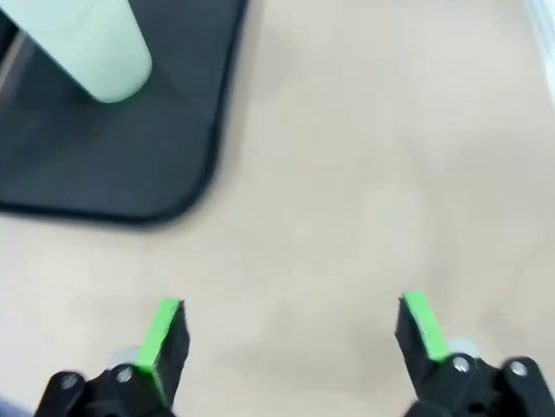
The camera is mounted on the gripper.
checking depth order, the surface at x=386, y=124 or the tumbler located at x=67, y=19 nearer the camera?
the tumbler located at x=67, y=19
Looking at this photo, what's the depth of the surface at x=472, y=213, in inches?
10.5in
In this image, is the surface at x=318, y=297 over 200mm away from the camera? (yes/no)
yes
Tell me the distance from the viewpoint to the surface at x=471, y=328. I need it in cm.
24.6cm
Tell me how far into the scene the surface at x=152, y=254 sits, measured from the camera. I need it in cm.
27.6cm
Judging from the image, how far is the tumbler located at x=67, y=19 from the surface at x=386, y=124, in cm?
24.9cm
